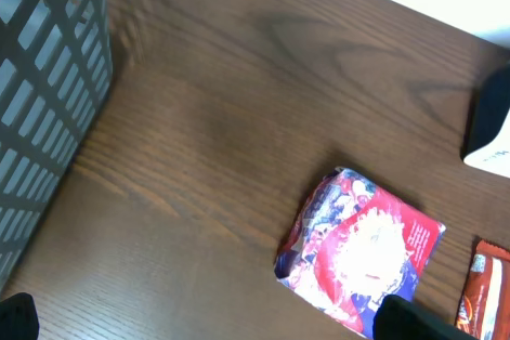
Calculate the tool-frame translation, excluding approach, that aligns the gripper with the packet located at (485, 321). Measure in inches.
11.6 to the right, 8.3 down
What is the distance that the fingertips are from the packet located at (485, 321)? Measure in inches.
16.2
